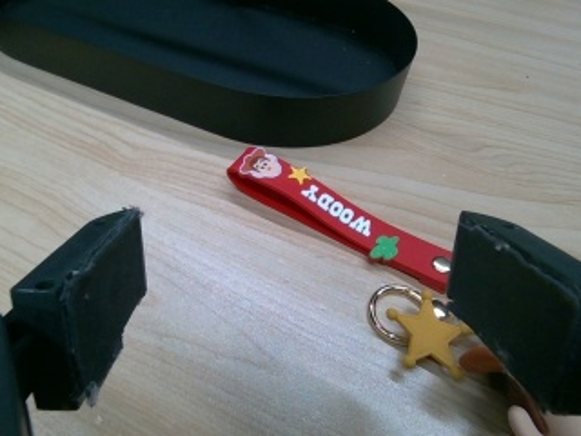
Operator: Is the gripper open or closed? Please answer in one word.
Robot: Open
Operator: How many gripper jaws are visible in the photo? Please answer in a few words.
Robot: Two gripper jaws
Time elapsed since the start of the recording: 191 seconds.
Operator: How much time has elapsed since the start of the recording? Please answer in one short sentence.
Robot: The elapsed time is 191 seconds.
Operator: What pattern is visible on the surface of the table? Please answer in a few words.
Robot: A light wood grain
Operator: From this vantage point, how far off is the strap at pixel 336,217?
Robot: 166 mm
